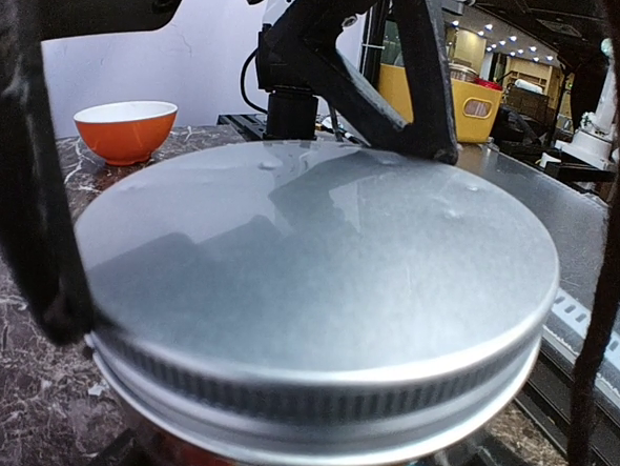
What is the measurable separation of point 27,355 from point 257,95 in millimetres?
588

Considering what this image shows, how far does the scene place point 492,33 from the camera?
2.543 m

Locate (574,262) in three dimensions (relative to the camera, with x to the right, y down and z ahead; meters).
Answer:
(0.244, 0.026, 0.271)

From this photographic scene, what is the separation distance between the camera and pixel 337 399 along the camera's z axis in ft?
0.104

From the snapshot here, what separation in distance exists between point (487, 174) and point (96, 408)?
0.520 m

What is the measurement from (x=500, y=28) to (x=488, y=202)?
3480 millimetres

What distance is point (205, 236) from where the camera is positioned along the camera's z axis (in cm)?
5.1

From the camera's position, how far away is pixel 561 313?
0.202m

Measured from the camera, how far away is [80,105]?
0.482m

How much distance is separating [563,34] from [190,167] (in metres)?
4.115

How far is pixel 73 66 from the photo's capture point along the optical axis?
0.448 meters

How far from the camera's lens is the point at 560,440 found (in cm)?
12.1

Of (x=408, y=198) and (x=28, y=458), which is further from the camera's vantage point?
(x=28, y=458)

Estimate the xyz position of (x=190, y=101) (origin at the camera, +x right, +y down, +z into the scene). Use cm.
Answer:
(-20.3, -22.7, 57.0)

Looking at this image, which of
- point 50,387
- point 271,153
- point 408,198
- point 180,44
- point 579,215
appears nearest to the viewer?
point 408,198

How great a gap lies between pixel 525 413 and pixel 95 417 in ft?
0.622

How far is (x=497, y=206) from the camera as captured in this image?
6.4 centimetres

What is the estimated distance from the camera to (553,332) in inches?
7.25

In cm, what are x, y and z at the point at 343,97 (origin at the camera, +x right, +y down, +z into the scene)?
(1.0, -4.0, 10.2)

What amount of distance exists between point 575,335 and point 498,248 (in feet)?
0.670

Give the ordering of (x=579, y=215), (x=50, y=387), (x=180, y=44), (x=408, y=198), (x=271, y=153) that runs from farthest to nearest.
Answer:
(x=180, y=44)
(x=579, y=215)
(x=50, y=387)
(x=271, y=153)
(x=408, y=198)

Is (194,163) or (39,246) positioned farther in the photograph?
(194,163)
